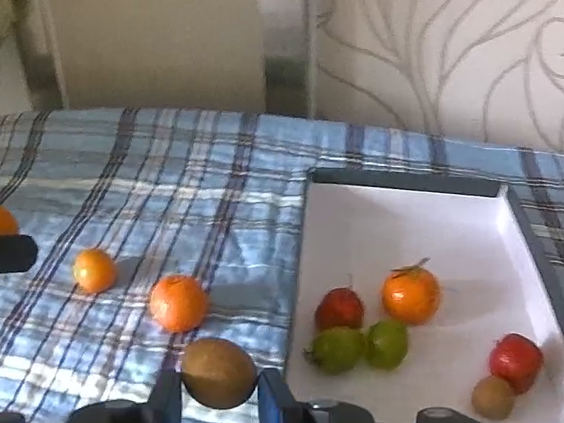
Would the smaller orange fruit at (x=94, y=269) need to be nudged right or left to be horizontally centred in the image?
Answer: Right
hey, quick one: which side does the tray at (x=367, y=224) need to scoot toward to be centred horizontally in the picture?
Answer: Left
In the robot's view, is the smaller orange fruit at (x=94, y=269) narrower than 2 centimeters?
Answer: Nope
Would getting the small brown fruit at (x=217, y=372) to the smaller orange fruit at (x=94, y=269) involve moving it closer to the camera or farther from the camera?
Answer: Farther
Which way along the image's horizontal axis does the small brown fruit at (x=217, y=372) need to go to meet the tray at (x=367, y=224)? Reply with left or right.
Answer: Right
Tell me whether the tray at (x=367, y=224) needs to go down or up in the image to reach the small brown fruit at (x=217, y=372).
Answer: Down
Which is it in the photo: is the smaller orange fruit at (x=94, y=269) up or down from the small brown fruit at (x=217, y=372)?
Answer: Up
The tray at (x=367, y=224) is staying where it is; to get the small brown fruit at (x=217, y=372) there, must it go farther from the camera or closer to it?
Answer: Farther
